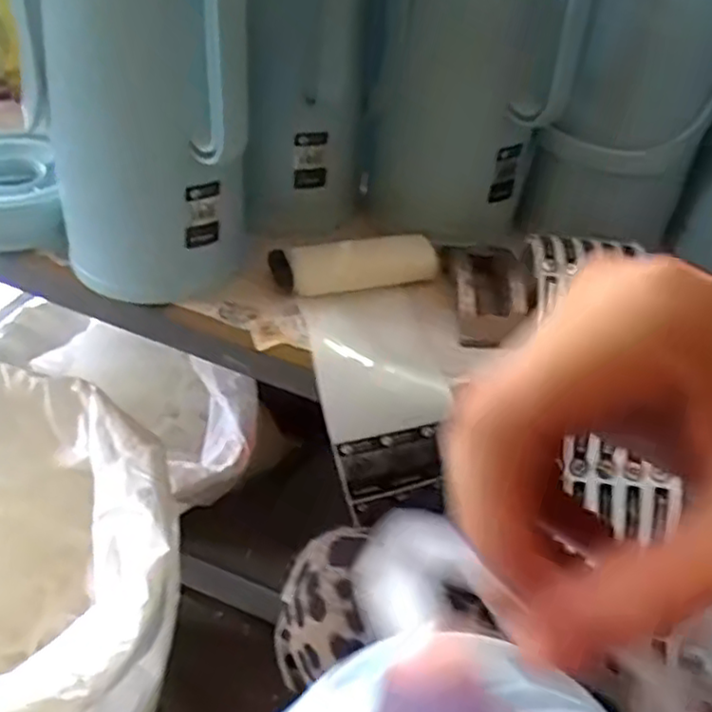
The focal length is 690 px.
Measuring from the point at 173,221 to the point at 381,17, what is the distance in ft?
0.811

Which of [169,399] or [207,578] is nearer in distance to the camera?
[207,578]

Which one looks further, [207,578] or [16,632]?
[207,578]

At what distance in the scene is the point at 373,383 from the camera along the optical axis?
1.828ft

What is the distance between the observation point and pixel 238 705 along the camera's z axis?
0.815 meters

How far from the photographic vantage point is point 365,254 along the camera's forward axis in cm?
62.1

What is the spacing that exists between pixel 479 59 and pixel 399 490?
0.360 meters

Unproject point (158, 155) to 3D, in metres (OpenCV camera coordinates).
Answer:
(-0.151, -0.153, 0.524)

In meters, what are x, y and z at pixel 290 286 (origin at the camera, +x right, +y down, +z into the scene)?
(-0.057, -0.061, 0.601)

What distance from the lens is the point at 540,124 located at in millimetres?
587

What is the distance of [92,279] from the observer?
0.589 m

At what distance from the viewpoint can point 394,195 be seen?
2.392 ft

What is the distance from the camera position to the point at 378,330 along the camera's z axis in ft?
1.900

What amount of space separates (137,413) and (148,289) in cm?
55.2

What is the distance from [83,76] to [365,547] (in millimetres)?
388

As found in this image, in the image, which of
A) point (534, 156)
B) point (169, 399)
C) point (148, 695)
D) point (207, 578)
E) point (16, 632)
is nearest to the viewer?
point (148, 695)

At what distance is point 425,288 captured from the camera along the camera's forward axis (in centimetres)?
62.0

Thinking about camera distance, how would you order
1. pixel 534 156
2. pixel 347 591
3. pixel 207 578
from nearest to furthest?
pixel 347 591
pixel 534 156
pixel 207 578

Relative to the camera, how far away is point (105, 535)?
540 mm

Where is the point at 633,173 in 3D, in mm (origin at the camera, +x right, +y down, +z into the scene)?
(251, -165, 622)

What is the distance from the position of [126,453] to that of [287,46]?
0.362 meters

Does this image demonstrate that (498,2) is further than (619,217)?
No

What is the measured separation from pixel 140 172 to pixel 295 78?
0.505ft
